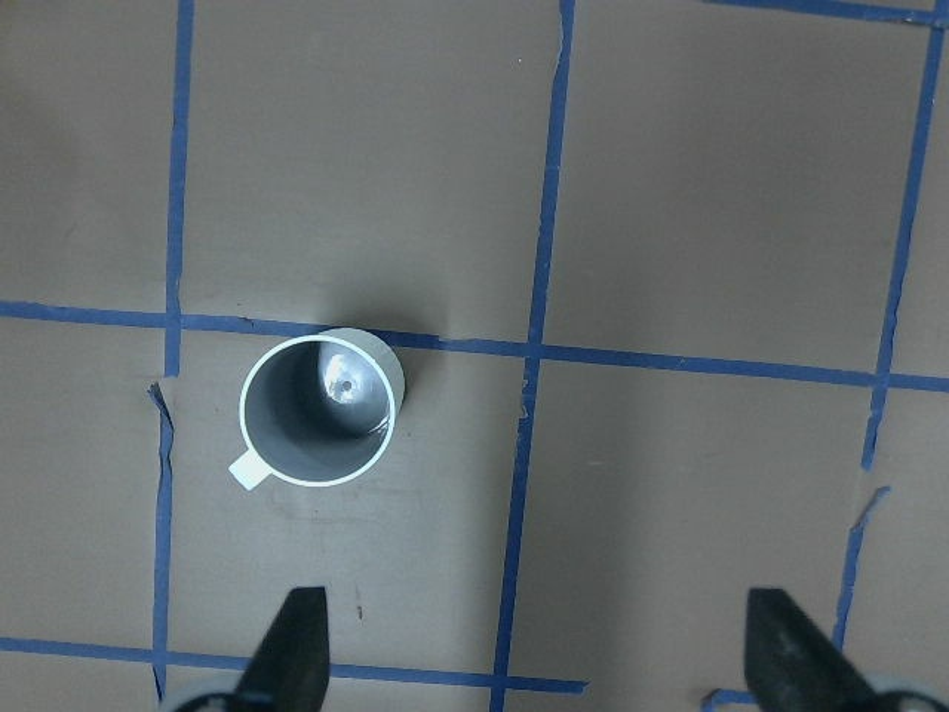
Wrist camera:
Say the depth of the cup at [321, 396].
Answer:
About 18.3 inches.
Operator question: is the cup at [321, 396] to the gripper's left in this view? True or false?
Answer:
True.
